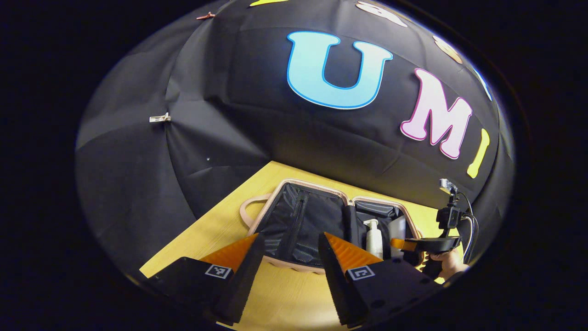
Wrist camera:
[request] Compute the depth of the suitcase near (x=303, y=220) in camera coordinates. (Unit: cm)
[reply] 36.4
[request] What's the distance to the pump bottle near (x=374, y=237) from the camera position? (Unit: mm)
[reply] 326
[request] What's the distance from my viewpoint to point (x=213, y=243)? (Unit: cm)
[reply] 27.2
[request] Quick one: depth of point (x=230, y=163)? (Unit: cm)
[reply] 64.3
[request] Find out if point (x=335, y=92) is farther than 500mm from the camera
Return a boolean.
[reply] false
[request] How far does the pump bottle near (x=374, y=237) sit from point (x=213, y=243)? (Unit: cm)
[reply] 41.5
